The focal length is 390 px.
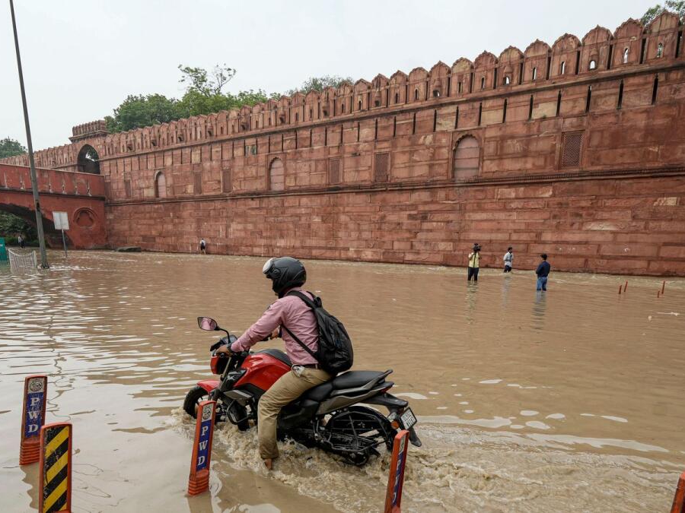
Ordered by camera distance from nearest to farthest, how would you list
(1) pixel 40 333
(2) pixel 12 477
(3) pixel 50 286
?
(2) pixel 12 477 < (1) pixel 40 333 < (3) pixel 50 286

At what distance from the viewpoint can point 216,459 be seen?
9.49 feet

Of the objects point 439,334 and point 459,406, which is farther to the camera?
point 439,334

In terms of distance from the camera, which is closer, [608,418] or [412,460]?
[412,460]

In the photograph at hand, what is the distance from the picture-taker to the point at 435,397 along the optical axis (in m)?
3.89

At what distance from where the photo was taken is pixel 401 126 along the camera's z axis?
20547 mm

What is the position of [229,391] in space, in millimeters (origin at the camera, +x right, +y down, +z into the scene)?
(-876, 1052, 3053)

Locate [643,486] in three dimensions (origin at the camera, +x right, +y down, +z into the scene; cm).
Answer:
(199, 151, 249)

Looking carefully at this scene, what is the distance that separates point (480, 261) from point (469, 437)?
16229 millimetres

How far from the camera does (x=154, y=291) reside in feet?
34.3

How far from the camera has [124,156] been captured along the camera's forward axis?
3309 cm

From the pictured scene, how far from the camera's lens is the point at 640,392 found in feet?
13.0

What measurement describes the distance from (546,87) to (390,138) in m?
7.65

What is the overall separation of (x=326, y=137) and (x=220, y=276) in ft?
39.9

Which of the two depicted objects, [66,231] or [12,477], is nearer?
[12,477]

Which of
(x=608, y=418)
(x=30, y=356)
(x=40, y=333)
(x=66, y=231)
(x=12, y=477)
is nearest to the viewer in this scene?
(x=12, y=477)

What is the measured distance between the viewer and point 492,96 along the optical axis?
1792 cm

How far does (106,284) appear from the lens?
38.2ft

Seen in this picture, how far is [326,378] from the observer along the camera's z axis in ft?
8.94

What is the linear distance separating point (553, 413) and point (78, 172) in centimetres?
4097

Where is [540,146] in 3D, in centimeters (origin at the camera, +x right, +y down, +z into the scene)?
(885, -492, 1693)

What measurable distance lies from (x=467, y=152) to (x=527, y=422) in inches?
686

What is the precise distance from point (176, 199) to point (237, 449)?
30.2 metres
